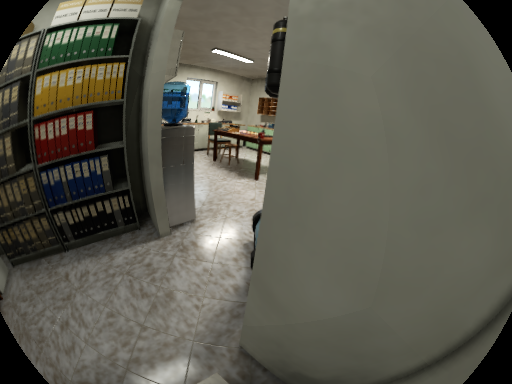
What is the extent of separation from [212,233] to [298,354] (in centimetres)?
138.0

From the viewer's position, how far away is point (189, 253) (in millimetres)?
1302

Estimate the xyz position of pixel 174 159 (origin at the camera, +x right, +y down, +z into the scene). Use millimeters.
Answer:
(-705, -281, 1339)

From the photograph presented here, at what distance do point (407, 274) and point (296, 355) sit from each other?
454 millimetres

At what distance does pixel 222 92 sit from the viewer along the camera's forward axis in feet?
16.203

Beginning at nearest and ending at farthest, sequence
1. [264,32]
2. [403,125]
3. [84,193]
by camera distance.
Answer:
1. [403,125]
2. [84,193]
3. [264,32]

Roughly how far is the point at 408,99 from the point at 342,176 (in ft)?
0.425

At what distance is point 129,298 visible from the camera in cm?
76.6

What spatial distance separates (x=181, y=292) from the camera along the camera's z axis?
94.7cm

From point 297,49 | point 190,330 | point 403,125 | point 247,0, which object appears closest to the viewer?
point 403,125

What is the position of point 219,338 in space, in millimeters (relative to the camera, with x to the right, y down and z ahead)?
(-208, 836, 702)

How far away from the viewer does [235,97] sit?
5359 mm

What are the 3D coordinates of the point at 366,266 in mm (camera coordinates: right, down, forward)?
(154, 104, 187)

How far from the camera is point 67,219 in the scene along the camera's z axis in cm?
81.2

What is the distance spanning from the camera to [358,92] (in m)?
0.152

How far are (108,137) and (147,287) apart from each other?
4.505 ft

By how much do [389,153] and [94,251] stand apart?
192.4 centimetres

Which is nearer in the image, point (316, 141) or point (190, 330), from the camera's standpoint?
point (316, 141)

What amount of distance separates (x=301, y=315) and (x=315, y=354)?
173 mm

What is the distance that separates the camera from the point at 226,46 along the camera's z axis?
277.7 cm

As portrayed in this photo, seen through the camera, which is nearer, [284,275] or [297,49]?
[297,49]

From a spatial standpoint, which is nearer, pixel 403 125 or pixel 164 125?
pixel 403 125

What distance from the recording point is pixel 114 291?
0.760 m
